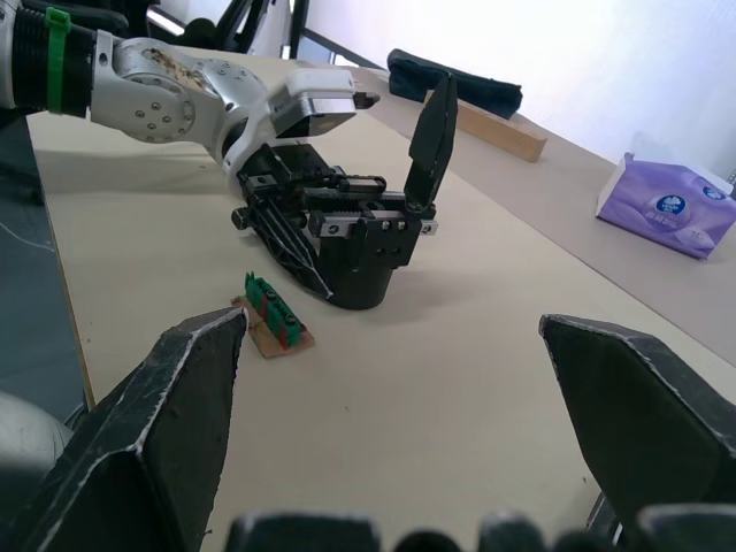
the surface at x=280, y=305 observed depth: 239 millimeters
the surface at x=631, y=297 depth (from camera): 377 millimeters
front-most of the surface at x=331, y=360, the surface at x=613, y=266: The surface at x=331, y=360
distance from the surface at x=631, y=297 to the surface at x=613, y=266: 47 millimeters
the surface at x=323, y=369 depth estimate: 229 millimeters
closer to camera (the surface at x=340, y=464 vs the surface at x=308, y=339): The surface at x=340, y=464
